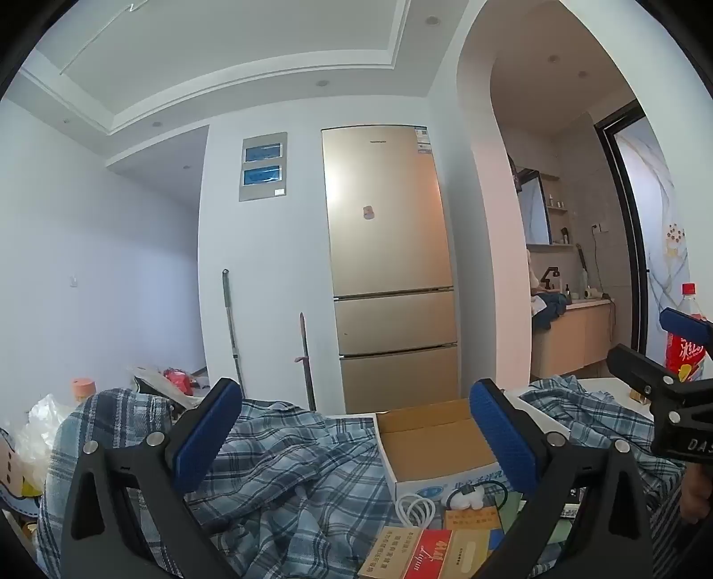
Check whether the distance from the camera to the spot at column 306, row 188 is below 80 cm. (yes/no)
no

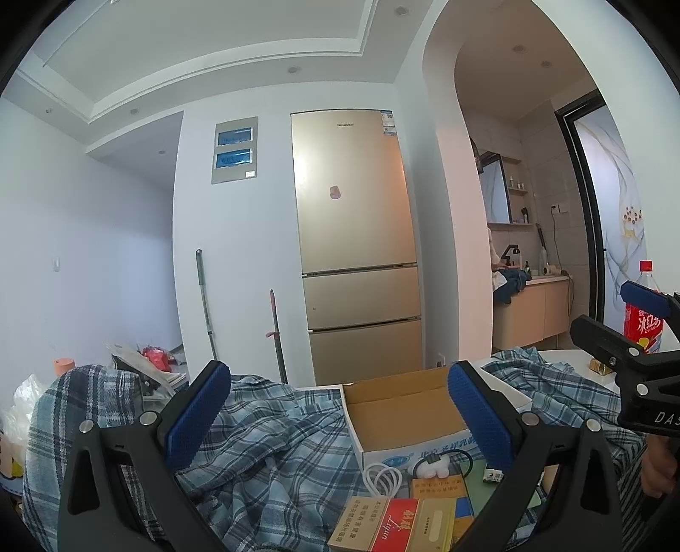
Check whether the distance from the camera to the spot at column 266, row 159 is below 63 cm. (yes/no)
no

